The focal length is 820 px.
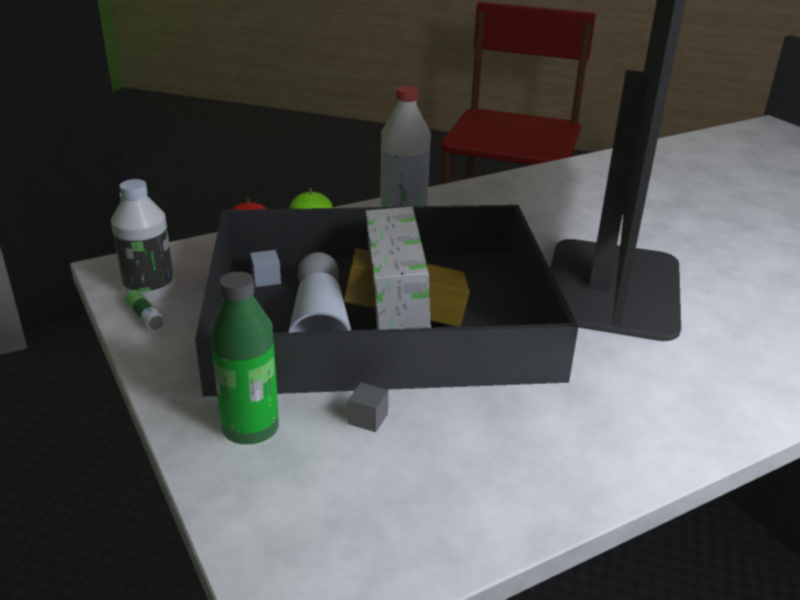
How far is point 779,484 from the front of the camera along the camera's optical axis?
74.80 inches

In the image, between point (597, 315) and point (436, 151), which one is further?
point (436, 151)

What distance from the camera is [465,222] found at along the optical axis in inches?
44.11

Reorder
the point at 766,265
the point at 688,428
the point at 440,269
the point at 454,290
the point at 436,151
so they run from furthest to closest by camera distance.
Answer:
1. the point at 436,151
2. the point at 766,265
3. the point at 440,269
4. the point at 454,290
5. the point at 688,428

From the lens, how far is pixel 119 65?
15.146ft

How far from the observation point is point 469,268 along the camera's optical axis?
3.651 ft

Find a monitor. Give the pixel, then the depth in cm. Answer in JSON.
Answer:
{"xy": [650, 267], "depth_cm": 111.3}

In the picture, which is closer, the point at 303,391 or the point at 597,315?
the point at 303,391

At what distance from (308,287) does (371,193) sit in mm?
2639

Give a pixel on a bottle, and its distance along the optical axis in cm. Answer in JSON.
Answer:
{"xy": [405, 153], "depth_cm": 112.9}

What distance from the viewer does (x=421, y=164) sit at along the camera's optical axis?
114.6 cm

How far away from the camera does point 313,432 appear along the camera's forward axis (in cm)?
82.8

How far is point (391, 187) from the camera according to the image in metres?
1.16

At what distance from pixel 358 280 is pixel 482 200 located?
43.2cm

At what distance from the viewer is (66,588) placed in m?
1.78

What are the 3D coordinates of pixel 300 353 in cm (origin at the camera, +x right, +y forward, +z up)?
(-10.4, 85.4, -5.6)

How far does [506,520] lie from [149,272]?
54.1 cm

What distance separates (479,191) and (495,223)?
0.22 meters

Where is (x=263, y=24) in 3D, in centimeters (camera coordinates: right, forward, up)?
(-70.6, 422.7, 142.4)
